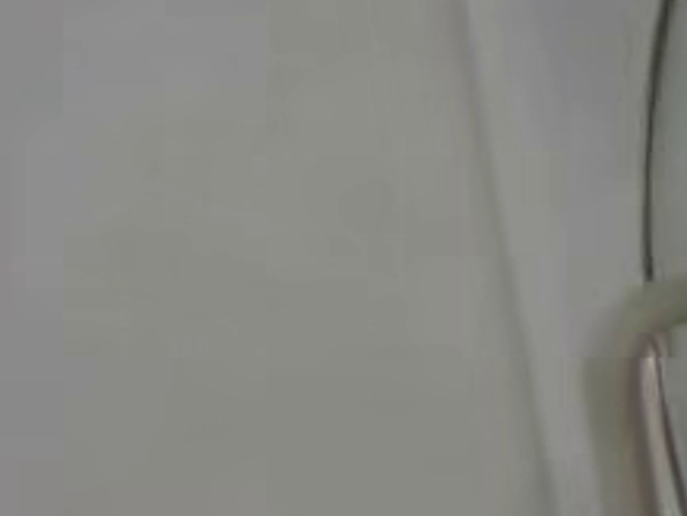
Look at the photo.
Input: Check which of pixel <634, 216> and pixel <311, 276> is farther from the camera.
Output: pixel <311, 276>
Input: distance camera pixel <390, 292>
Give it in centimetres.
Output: 54
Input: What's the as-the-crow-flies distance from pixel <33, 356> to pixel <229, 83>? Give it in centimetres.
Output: 17
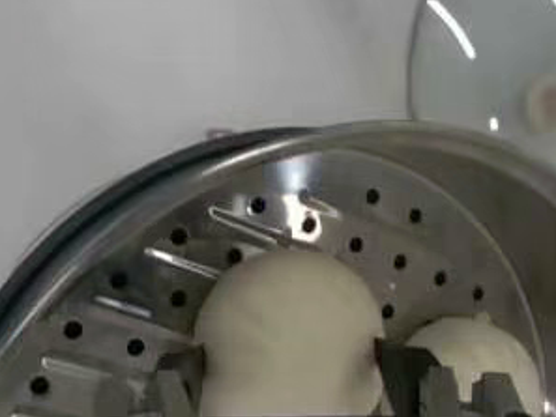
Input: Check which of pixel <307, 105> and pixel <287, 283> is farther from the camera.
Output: pixel <307, 105>
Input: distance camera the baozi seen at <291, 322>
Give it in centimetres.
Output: 23
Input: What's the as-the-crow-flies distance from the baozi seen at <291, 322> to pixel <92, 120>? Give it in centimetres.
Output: 21
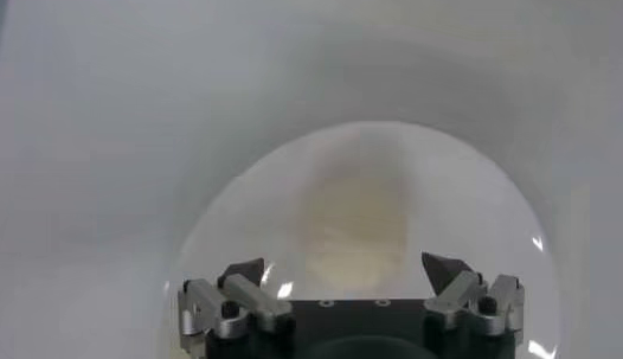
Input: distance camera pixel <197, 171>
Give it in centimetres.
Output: 28
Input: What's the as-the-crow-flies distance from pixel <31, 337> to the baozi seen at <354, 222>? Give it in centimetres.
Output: 23
